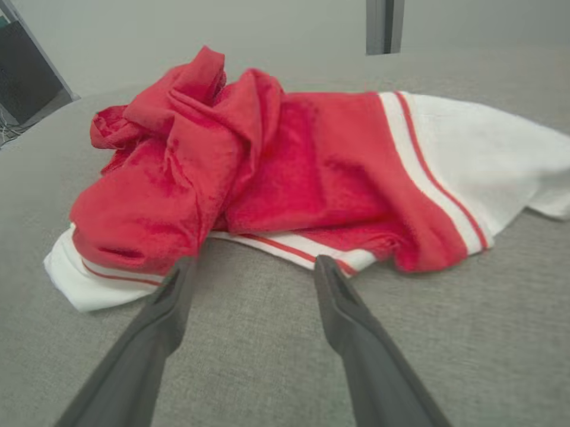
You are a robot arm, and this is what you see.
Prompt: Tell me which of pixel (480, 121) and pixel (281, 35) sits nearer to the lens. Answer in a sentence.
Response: From the camera's viewpoint, the closer of pixel (480, 121) and pixel (281, 35) is pixel (480, 121).

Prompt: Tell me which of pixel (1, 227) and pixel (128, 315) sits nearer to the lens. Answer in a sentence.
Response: From the camera's viewpoint, the closer of pixel (1, 227) and pixel (128, 315) is pixel (128, 315).

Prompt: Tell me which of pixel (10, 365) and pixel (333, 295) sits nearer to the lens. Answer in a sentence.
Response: From the camera's viewpoint, the closer of pixel (10, 365) and pixel (333, 295) is pixel (333, 295).

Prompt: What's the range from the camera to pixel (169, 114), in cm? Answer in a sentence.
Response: From the viewpoint of this photo, pixel (169, 114) is 16.4 centimetres away.

